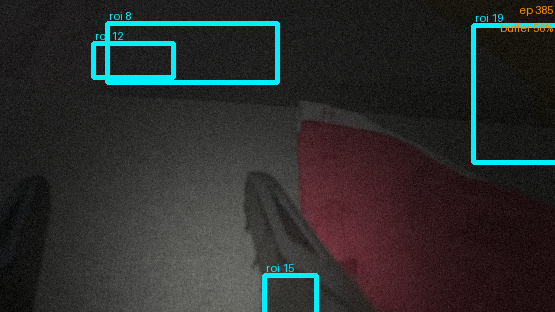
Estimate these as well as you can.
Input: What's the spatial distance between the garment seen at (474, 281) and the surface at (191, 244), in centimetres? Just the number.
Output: 13
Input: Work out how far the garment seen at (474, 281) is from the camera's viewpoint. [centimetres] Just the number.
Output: 23
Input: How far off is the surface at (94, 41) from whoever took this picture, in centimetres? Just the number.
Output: 145
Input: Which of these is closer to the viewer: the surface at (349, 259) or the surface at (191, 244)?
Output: surface at (349, 259)
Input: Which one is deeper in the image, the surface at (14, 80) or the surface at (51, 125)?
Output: surface at (14, 80)
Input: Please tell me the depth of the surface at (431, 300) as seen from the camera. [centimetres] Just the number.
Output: 21
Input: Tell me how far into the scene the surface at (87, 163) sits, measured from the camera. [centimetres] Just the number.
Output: 32
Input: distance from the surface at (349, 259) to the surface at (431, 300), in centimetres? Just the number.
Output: 3
